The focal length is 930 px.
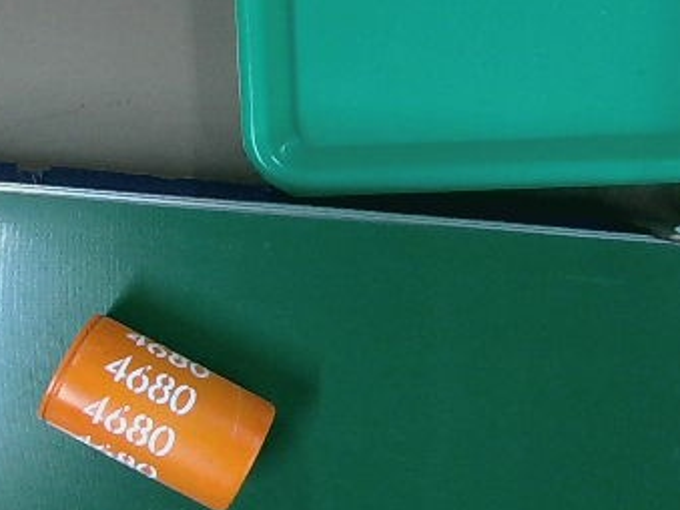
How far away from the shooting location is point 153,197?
37.1 cm

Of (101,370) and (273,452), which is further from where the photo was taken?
(273,452)

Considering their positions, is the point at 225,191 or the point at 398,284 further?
the point at 225,191

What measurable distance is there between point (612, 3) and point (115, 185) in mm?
241

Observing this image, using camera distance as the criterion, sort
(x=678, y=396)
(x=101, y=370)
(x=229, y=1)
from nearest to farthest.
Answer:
(x=101, y=370)
(x=678, y=396)
(x=229, y=1)

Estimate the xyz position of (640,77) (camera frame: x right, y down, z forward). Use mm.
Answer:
(138, -81, 428)

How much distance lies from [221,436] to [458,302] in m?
0.11

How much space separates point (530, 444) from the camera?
0.39 m

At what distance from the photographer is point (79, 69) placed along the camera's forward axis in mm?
431

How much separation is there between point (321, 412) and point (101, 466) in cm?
9.6

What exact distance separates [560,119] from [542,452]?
5.95 inches

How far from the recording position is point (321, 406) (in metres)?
0.39

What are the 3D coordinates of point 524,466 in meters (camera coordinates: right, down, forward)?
(0.077, 0.088, 0.391)

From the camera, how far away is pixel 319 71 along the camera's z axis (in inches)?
16.74

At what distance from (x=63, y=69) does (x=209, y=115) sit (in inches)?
2.79

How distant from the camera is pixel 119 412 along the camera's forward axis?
36.1cm

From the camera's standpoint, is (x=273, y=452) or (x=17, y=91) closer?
(x=273, y=452)

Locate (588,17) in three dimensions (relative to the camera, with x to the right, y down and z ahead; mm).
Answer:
(113, -108, 423)

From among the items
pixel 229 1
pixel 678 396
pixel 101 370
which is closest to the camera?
pixel 101 370

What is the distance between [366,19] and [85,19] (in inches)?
5.09

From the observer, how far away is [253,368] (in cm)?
38.4

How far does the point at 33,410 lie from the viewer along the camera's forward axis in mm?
388

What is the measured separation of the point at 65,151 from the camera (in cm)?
43.7
